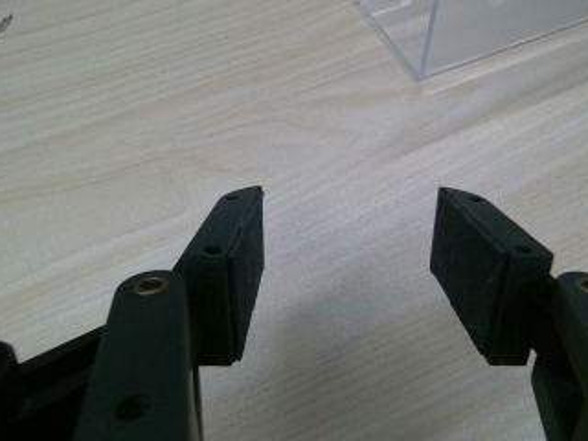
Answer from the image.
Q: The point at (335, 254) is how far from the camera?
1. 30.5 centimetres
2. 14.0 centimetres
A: 2.
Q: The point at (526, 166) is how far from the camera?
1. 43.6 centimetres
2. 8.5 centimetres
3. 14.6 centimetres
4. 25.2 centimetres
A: 3.
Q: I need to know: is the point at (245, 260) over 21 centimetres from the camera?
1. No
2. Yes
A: 1.
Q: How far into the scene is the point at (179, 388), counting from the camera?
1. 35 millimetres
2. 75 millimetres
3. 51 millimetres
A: 3.
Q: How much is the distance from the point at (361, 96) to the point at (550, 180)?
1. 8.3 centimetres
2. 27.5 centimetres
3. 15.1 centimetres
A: 1.
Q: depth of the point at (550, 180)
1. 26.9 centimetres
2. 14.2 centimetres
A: 2.
